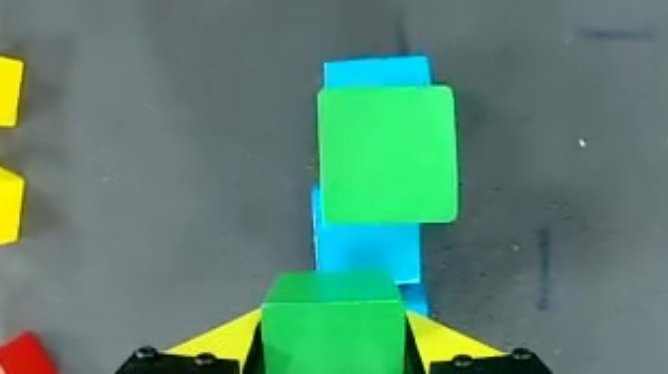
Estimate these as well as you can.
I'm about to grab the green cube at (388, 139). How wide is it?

0.029 metres.

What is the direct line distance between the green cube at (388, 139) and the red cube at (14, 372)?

0.193 metres.

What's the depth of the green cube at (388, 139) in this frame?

0.098 metres.

